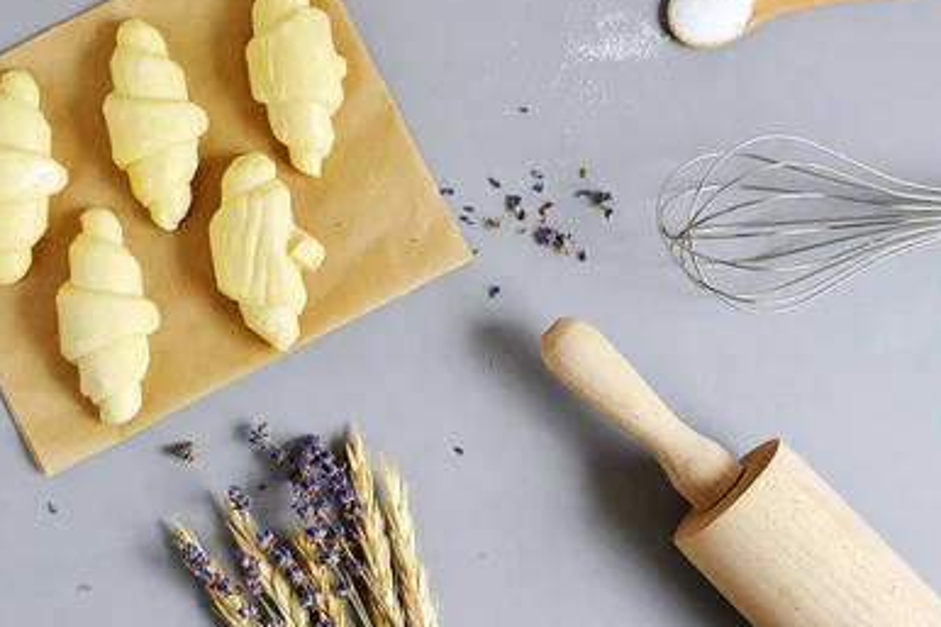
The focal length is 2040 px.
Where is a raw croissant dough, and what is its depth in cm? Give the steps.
Location: (8, 179)
Endpoints: (1, 284), (15, 71)
Apparent span = √((15 − 1)² + (284 − 71)²) = 213 px
Real span ≈ 7.8 cm
Depth = focal length × real span / apparent span = 2040 × 7.8 / 213 = 74.7 cm
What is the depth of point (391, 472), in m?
0.76
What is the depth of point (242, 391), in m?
0.77
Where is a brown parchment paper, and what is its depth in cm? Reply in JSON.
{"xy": [201, 323], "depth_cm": 76.8}
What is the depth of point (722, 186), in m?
0.78
